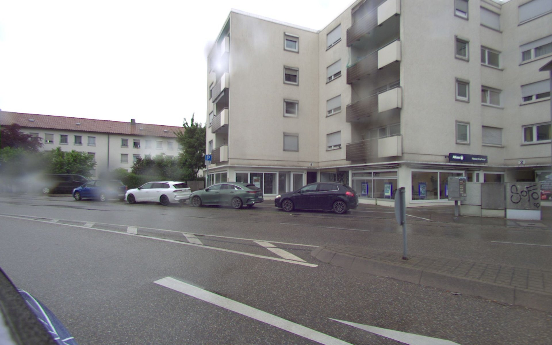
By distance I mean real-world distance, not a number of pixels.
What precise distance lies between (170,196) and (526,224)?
16578 millimetres

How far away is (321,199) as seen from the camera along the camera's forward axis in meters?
13.8

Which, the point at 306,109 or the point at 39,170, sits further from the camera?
the point at 39,170

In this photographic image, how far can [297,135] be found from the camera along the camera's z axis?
2419 centimetres

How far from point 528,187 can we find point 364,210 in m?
6.43

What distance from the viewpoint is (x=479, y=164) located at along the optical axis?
19.1 metres

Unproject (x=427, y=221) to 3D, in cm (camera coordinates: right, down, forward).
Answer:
(567, 177, 1048)

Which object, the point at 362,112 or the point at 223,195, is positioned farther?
the point at 362,112

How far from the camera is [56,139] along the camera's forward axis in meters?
45.7

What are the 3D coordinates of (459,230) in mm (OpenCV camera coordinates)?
(8146, 2484, 12432)

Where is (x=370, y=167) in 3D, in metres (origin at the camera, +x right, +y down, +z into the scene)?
(6.59, -0.26, 19.13)

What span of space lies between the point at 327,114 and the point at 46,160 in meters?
29.5

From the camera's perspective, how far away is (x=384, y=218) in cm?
1136

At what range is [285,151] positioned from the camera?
23663 millimetres

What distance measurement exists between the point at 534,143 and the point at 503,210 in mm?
11172

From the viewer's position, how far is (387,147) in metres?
17.4

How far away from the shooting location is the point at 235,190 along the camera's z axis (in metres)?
15.7

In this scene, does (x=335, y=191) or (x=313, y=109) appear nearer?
(x=335, y=191)

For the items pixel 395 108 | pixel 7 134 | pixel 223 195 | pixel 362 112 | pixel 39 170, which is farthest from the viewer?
pixel 7 134

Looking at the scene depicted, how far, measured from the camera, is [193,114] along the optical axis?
121ft

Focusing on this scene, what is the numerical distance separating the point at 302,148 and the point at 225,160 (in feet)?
21.6

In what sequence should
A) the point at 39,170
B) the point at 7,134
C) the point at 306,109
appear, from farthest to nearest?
the point at 7,134, the point at 39,170, the point at 306,109

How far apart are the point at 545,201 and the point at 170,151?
51817 mm
